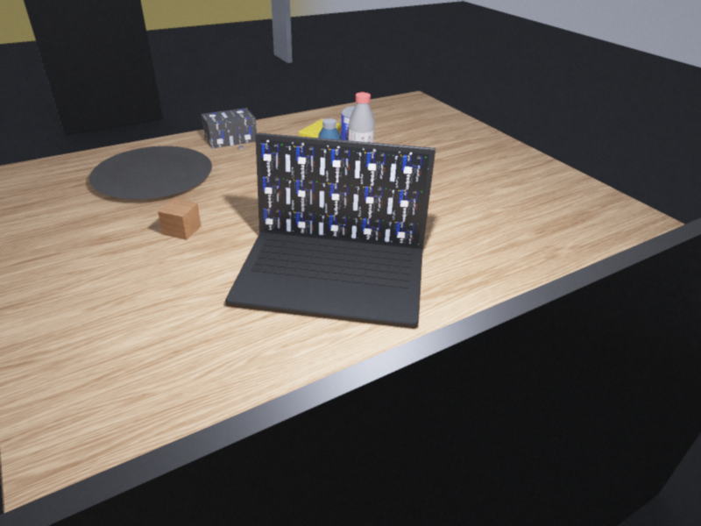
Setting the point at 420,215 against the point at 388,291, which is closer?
the point at 388,291

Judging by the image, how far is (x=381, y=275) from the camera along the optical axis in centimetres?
88.0

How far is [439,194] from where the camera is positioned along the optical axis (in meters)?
1.14

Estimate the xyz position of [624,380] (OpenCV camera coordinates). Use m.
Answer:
(0.361, 0.155, 0.696)

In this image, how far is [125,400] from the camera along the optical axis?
0.68 meters

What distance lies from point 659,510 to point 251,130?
1.37 metres

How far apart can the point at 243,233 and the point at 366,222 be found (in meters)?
0.24

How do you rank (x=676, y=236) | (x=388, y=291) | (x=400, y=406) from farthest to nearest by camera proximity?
(x=388, y=291) > (x=676, y=236) > (x=400, y=406)

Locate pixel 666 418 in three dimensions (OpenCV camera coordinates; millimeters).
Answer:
(559, 275, 935)

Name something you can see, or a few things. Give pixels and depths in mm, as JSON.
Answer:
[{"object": "box", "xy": [229, 127], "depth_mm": 1278}, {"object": "plate", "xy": [150, 172], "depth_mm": 1172}, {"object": "laptop", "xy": [337, 230], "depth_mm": 952}, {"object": "cube", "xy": [180, 218], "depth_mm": 944}]

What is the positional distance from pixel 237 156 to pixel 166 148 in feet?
0.55

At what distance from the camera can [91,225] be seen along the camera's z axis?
100.0 cm

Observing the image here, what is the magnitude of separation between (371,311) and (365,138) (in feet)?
1.54

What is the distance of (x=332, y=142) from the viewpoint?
87.6 centimetres

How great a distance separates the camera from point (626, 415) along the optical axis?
0.79 metres

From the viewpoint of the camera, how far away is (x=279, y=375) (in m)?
0.72

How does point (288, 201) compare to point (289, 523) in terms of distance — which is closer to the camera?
point (289, 523)

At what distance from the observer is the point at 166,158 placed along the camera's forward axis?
1226 mm
